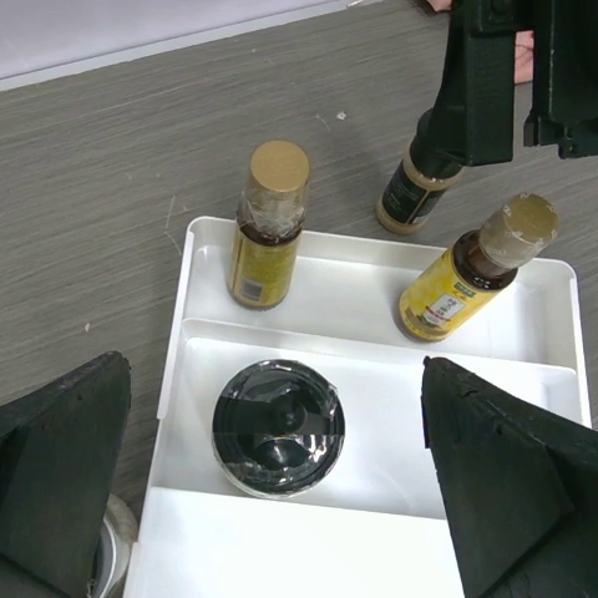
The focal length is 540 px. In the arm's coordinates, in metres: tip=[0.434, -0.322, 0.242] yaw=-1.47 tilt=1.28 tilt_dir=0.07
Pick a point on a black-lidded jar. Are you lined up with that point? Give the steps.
Black-lidded jar: pixel (278, 427)
Spot straight below the gripper: (252, 430)
Error right in the image ≈ 0.012 m
Error up in the image ≈ 0.002 m
Image right, in the arm's axes = (cos(yaw), sin(yaw)) = (cos(-1.47), sin(-1.47)) = (0.101, -0.995)
Image up, in the arm's axes = (-sin(yaw), cos(yaw)) = (0.995, 0.101)
Move = error right × image right + error up × image up = 0.012 × (0.101, -0.995) + 0.002 × (0.995, 0.101) = (0.003, -0.012) m
Target = tip + move = (0.434, -0.322) + (0.003, -0.012) = (0.437, -0.334) m
Length of the move = √(0.003² + (-0.012)²) = 0.012 m
Lined up (within 0.02 m)? 0.012 < 0.02, so yes
